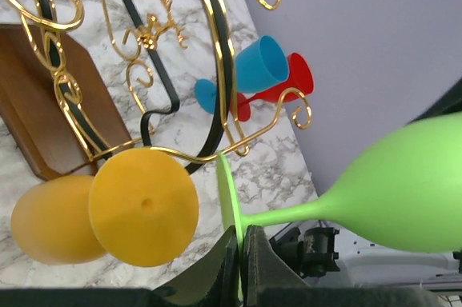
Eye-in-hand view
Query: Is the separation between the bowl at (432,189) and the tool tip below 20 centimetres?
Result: yep
